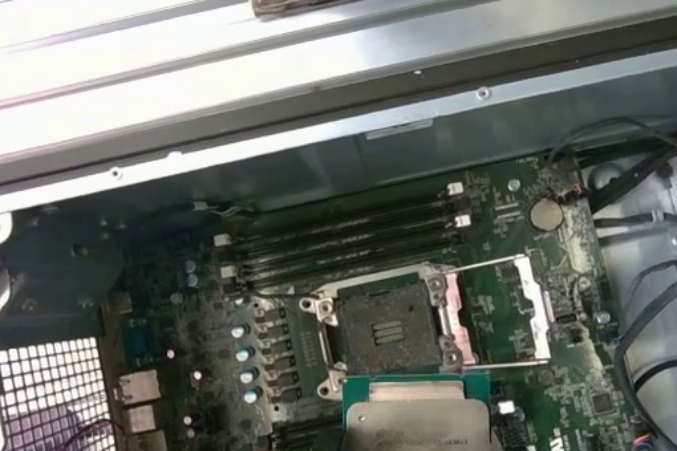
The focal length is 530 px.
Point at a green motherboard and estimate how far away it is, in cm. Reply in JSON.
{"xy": [221, 319], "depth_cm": 33.6}
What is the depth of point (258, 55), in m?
0.374
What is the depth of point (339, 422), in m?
0.327
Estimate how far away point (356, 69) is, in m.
0.372
